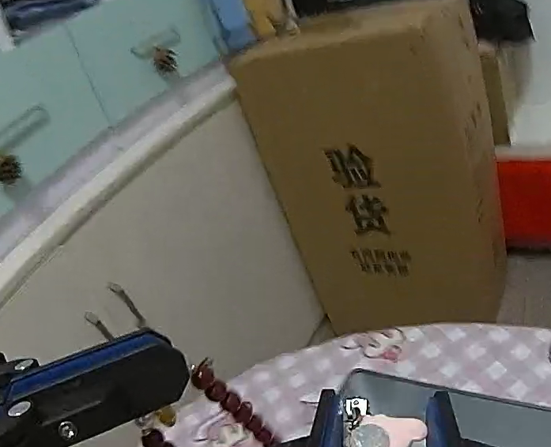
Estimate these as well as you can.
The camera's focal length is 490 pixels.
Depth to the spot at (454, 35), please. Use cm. Estimated at 85.5 cm.
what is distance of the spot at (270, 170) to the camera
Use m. Approximately 1.104 m.
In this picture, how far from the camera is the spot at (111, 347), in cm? Close to 13.4 cm.
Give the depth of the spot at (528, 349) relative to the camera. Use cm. It's 30.6 cm away.
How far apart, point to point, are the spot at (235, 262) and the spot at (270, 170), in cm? I'd say 21.8 cm.
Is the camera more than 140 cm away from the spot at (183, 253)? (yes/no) no
